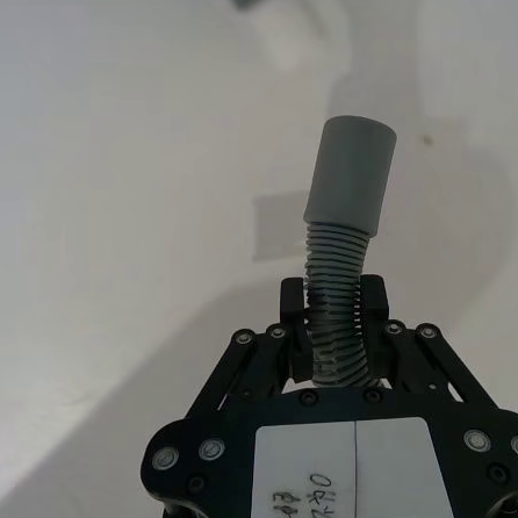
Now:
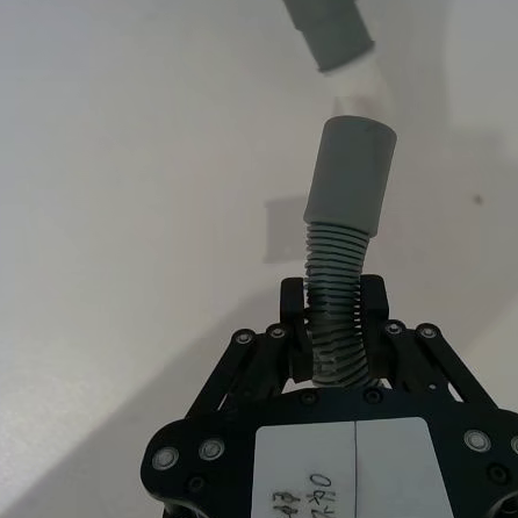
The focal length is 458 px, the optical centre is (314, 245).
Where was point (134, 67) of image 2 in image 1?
out of view
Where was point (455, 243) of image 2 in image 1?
hidden
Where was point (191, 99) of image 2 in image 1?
[44, 48]
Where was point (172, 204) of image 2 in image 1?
[42, 161]
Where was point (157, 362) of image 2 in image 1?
[50, 326]
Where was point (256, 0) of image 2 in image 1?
out of view
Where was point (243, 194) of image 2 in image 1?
[117, 141]
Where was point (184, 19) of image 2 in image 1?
out of view
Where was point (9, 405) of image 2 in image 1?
out of view
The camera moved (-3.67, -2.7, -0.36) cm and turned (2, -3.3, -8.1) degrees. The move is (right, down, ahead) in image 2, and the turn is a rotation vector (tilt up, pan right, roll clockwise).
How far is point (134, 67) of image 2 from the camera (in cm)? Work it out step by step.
Match in image 1: out of view, so can't triangulate
Depth ≈ 20.5 cm
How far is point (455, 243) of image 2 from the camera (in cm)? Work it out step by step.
Match in image 1: hidden, so can't triangulate
Depth ≈ 22.9 cm
